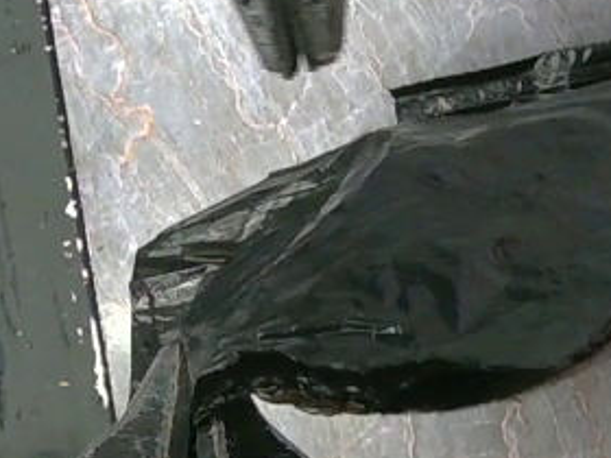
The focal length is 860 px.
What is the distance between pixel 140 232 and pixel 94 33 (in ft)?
0.299

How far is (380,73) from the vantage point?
0.350m

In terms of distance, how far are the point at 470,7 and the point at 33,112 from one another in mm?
197

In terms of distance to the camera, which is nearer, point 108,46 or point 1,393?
point 108,46

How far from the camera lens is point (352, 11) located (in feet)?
1.148

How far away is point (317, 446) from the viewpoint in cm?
37.4

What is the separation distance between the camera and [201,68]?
36.8 centimetres

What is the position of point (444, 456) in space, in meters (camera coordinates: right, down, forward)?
(0.057, 0.095, 0.361)

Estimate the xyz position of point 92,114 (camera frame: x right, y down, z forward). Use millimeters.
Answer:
(-97, -52, 382)

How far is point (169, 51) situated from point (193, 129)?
1.40 inches

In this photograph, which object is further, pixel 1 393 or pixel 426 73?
pixel 1 393

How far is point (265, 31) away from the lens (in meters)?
0.122

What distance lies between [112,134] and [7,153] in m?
0.056

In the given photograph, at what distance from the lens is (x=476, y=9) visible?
1.111ft

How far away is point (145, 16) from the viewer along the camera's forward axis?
371 millimetres

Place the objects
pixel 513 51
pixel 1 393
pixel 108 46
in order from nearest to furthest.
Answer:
pixel 513 51 → pixel 108 46 → pixel 1 393

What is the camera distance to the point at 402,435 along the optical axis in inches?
14.35

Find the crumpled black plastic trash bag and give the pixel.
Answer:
(492, 254)
